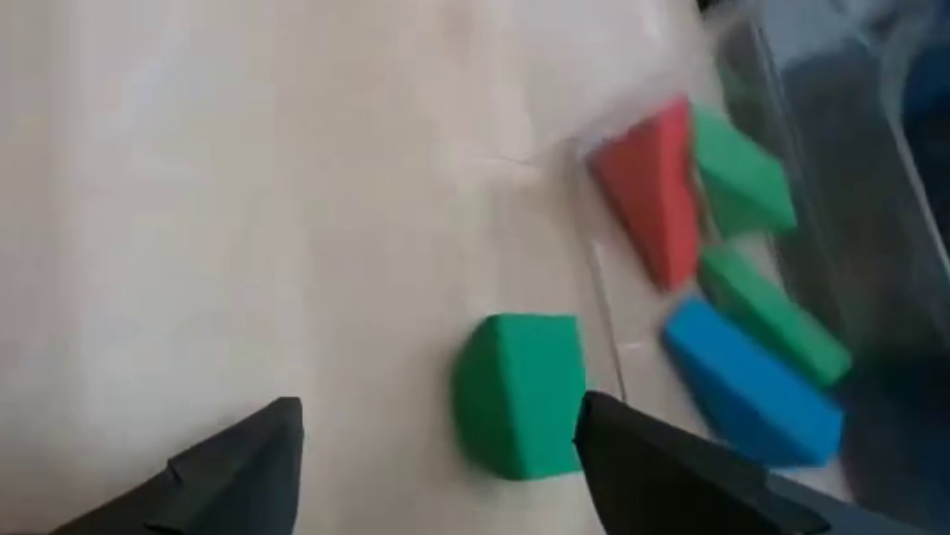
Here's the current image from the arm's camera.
For alignment with the green block @ x=519, y=365, is a left correction of the hand required? Write 1 for yes and 0 for no.
0
Determine the axial distance between the fingertips and the green block @ x=519, y=365.
29 mm.
Does the blue block @ x=779, y=422 sit on the left-hand side of the gripper in this picture? Write 1 for yes and 0 for no.
0
Estimate the sideways and vertical offset of the red block @ x=641, y=167 from the gripper's line of sight.
73 mm right and 37 mm up to line up with the red block @ x=641, y=167.
Would the hand remain short of the red block @ x=641, y=167 following a 60 mm forward move along its axis? Write 1 for yes and 0 for no.
1
How far off is the blue block @ x=779, y=422 from whoever took this picture?
It's 187 mm away.
